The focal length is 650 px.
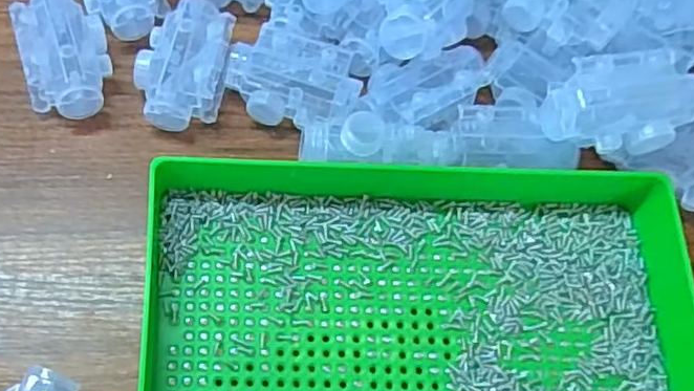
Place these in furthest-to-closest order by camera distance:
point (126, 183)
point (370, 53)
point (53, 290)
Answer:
point (370, 53) → point (126, 183) → point (53, 290)

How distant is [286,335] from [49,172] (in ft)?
0.49

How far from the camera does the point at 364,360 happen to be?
0.30 meters

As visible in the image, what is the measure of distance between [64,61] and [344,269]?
0.570 ft

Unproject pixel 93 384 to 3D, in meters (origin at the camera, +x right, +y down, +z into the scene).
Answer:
(-0.117, 0.087, 0.278)

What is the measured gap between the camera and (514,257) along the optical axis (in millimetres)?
335

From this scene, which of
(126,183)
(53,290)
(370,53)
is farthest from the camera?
(370,53)

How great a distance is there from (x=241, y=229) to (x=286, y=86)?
0.08 m

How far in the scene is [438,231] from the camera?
33.5 cm

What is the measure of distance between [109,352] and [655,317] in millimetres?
258

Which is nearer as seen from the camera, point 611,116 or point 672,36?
point 611,116

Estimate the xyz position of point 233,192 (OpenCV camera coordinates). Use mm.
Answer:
(-57, -1, 319)

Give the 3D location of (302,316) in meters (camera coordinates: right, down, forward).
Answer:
(-0.022, 0.057, 0.301)

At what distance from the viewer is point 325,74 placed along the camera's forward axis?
34.8 centimetres

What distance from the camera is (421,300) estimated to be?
317mm

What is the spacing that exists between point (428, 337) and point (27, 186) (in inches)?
8.38

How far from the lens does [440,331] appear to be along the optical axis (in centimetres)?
31.1

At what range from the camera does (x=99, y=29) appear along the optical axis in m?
0.34

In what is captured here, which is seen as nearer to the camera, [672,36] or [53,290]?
[53,290]

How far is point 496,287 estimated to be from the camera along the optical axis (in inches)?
12.83

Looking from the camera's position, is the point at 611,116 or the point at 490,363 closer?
the point at 490,363

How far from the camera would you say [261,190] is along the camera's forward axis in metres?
0.32
